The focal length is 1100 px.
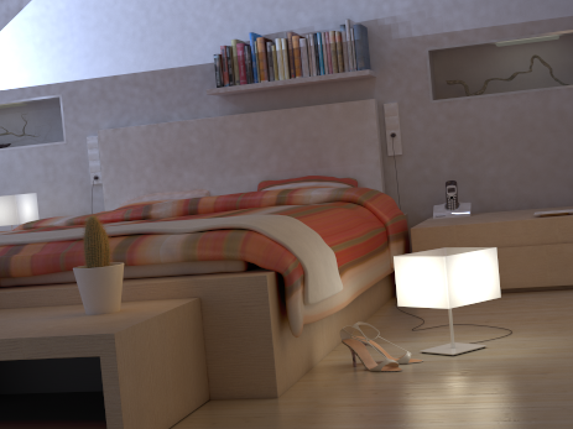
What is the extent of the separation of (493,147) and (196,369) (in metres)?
3.24

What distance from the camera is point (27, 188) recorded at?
6.65 meters

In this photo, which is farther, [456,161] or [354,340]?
[456,161]

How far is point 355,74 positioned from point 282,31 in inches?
22.7

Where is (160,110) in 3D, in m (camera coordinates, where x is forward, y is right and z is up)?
(6.41, -0.74, 0.61)

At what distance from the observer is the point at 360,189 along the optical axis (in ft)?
16.9

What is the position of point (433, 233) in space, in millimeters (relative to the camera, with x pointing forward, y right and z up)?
(5127, 676, -85)

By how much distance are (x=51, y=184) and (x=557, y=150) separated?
2.95m

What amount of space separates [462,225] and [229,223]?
1.95 meters

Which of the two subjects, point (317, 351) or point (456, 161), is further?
point (456, 161)

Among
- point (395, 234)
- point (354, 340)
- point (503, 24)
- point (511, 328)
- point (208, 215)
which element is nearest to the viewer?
point (354, 340)

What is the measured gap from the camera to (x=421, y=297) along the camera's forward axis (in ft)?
11.9

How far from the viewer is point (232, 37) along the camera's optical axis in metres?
6.27

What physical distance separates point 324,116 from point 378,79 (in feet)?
1.17

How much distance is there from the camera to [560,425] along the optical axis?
103 inches

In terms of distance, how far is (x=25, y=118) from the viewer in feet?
22.8

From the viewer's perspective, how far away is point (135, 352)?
2.71 metres

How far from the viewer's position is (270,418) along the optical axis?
115 inches

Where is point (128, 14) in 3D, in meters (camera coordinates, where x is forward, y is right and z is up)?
(6.42, -0.93, 1.18)

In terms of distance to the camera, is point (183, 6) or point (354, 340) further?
point (183, 6)

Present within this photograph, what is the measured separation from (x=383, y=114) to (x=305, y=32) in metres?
0.64

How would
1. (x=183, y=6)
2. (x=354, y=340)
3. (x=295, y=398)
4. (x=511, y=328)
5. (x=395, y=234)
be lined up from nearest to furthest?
(x=295, y=398)
(x=354, y=340)
(x=511, y=328)
(x=395, y=234)
(x=183, y=6)

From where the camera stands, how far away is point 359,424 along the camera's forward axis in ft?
9.10
